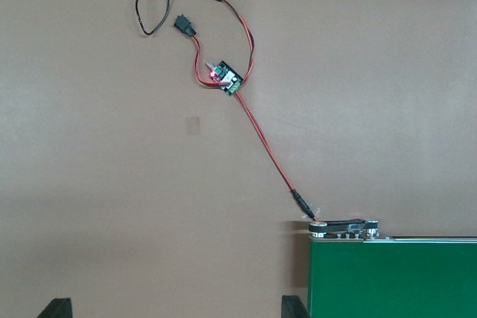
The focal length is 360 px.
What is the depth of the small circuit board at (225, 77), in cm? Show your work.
Actual span ≈ 6.6 cm
Opposite edges: (209, 61), (237, 89)
Span in the image = √((237 − 209)² + (89 − 61)²) = 40 px
Distance = focal length × actual span ÷ span in the image = 360 × 6.6 ÷ 40 = 59.4 cm
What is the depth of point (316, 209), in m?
0.610
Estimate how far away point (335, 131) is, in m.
0.602
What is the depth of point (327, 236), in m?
0.553
